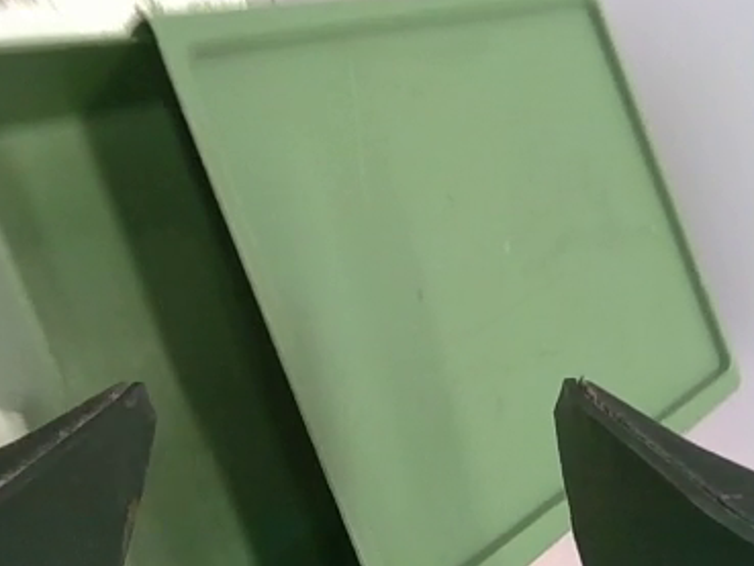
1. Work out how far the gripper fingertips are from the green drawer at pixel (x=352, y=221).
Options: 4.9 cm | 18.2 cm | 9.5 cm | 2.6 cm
9.5 cm
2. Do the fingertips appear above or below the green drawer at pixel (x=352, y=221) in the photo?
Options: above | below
below
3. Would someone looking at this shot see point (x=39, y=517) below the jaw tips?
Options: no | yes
yes
